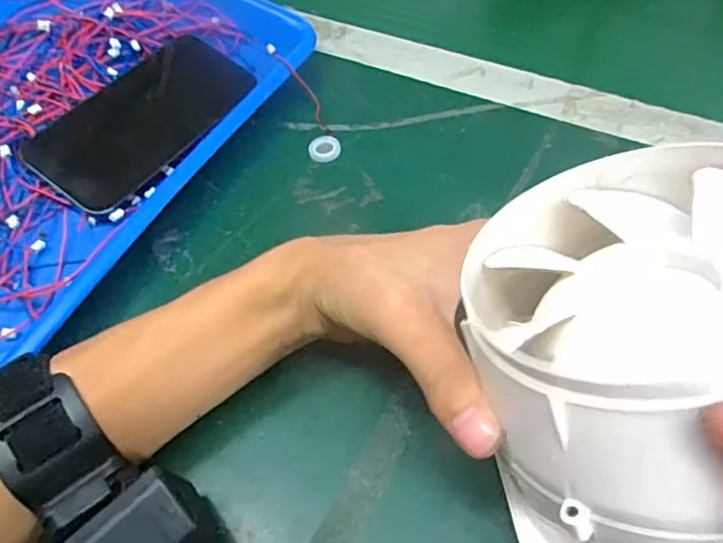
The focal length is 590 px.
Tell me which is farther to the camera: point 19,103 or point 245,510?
point 19,103

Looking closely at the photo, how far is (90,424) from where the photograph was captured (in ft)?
0.755

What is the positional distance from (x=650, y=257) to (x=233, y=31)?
347mm

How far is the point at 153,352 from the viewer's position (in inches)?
9.50

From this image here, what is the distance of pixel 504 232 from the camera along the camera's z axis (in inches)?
8.67

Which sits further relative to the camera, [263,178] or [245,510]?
[263,178]

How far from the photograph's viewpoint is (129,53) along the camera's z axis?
405 millimetres

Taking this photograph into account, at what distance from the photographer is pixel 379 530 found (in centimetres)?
25.6

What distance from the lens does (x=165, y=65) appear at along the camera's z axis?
0.404 meters

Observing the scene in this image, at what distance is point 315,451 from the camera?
0.276m

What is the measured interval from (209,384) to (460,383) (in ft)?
0.364

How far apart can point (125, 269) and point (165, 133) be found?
4.38 inches

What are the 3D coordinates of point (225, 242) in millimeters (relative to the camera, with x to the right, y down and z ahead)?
(-79, -17, 345)

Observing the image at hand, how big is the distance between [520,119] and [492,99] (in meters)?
0.025

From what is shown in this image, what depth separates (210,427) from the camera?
28.1cm

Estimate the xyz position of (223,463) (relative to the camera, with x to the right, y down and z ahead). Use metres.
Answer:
(-0.063, 0.088, 0.276)

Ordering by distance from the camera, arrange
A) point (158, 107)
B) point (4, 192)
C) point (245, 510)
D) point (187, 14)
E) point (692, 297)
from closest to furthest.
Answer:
point (692, 297), point (245, 510), point (4, 192), point (158, 107), point (187, 14)

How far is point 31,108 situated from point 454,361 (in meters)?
0.324

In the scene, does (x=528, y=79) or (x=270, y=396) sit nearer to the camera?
(x=270, y=396)

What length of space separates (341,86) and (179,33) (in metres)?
0.125

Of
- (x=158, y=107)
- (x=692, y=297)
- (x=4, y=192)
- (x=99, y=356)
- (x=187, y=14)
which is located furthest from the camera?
(x=187, y=14)

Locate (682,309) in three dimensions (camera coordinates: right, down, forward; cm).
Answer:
(9.8, 1.1, 18.3)

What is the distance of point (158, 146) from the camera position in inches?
15.01
